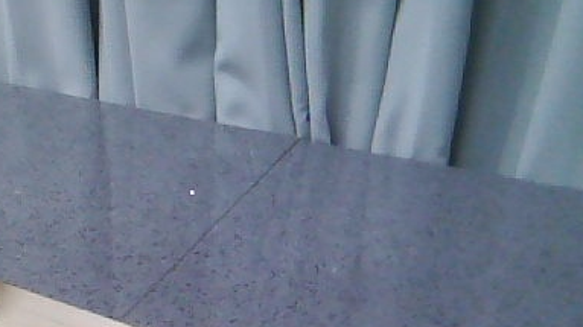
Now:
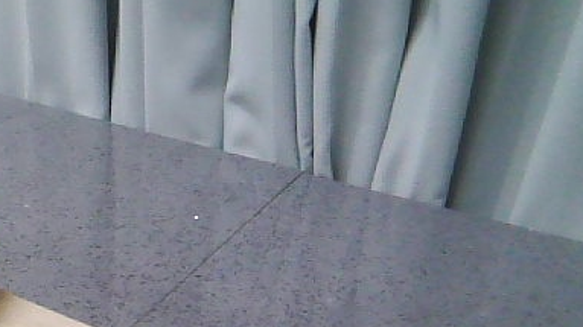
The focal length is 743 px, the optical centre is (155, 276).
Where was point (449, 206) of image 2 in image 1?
[453, 163]
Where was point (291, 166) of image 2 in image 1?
[287, 133]
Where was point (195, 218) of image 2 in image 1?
[191, 193]
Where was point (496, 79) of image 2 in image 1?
[495, 28]
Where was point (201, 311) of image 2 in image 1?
[202, 288]
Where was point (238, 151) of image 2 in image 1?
[231, 121]
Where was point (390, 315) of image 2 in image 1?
[397, 280]
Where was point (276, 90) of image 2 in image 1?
[267, 55]
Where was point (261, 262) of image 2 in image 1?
[261, 234]
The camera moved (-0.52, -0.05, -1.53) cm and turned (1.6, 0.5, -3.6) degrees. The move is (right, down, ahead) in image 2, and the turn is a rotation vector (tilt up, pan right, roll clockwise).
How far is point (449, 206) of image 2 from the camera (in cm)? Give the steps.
Same point in image 1: (453, 163)
Lens distortion: small
Without the rotation = (453, 163) rotated by (-1.6, -0.5, 3.6) degrees = (450, 203)
Shift in y = 203 − 206 = -3 px, too small to triangulate
Estimated depth ≈ 61.0 cm
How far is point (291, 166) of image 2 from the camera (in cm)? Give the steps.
Same point in image 1: (287, 133)
Lens distortion: small
Without the rotation = (287, 133) rotated by (-1.6, -0.5, 3.6) degrees = (288, 163)
Shift in x = 288 − 291 = -3 px, too small to triangulate
Estimated depth ≈ 65.5 cm
